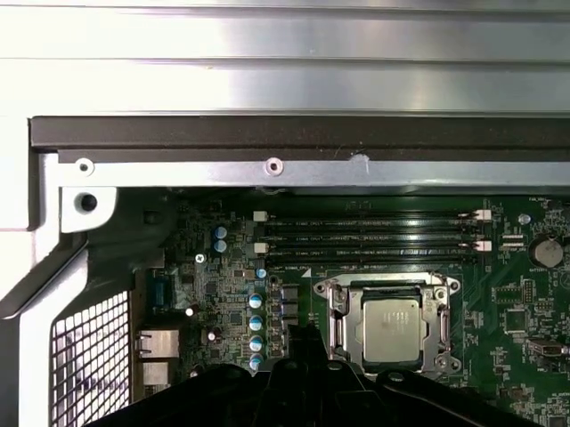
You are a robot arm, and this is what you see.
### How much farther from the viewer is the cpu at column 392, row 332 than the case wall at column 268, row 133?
6 inches

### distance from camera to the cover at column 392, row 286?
10 inches

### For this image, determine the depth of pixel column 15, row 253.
4 inches

